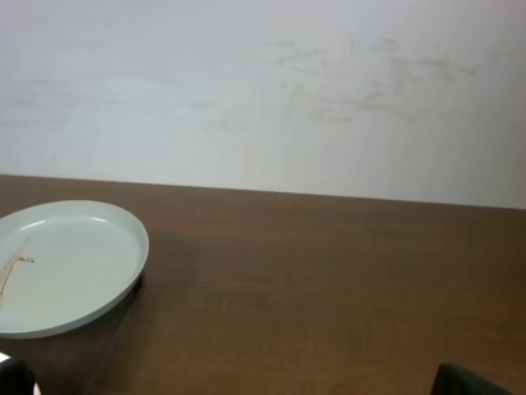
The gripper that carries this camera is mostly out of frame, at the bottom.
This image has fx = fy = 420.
Question for the scene: gripper goes 140 millimetres ahead in its facing direction — is the top white plate at pixel (46,267) still beyond it?
yes
Where is the top white plate at pixel (46,267) left-right relative to the gripper fingers, and how far?
187 millimetres left
